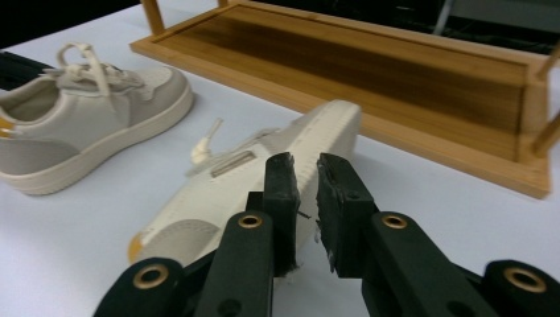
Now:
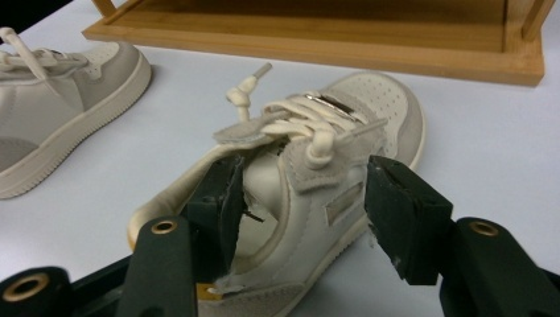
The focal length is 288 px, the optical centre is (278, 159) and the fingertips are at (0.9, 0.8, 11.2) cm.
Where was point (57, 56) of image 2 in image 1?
[119, 73]
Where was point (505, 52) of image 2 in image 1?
[517, 162]
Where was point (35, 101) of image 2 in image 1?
[91, 111]
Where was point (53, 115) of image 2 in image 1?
[101, 126]
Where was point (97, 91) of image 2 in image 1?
[144, 111]
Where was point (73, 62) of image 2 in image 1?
[132, 83]
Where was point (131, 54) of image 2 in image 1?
[180, 82]
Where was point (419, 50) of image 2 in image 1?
[442, 142]
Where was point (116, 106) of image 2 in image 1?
[156, 127]
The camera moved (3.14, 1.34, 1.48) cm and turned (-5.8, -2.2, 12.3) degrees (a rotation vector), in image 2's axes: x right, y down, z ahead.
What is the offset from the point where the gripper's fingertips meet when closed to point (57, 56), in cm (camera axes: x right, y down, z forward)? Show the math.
Same point in image 1: (119, 73)
Lens distortion: small
Without the rotation = (119, 73) rotated by (5.8, 2.2, -12.3) degrees = (111, 78)
Disparity in x = 111 - 57 = 54 px
Pixels from centre = 111 - 278 = -167 px
Depth = (focal length · move right - pixels from centre · move ahead) / disparity = (288 · 3.14 - (-167) · 1.48) / 54 = (904.32 - (-247.16)) / 54 = 1151.48 / 54 = 21.3 cm
Right of the camera ≈ -16.6 cm
Down from the camera ≈ -7.7 cm
Offset = (right, down, depth) - fingertips = (-16.6, -7.7, 21.3) - (0.9, 0.8, 11.2) = (-17.5, -8.5, 10.1) cm
Would closing now pinch that exact spot? no
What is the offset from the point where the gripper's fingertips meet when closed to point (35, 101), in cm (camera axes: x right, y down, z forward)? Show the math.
Same point in image 1: (91, 111)
Lens distortion: small
Without the rotation = (91, 111) rotated by (5.8, 2.2, -12.3) degrees = (95, 122)
Disparity in x = 95 - 35 = 60 px
Pixels from centre = 95 - 278 = -183 px
Depth = (focal length · move right - pixels from centre · move ahead) / disparity = (288 · 3.14 - (-183) · 1.48) / 60 = (904.32 - (-270.84)) / 60 = 1175.16 / 60 = 19.6 cm
Right of the camera ≈ -16.8 cm
Down from the camera ≈ -4.0 cm
Offset = (right, down, depth) - fingertips = (-16.8, -4.0, 19.6) - (0.9, 0.8, 11.2) = (-17.7, -4.8, 8.4) cm
Would closing now pinch that exact spot? no
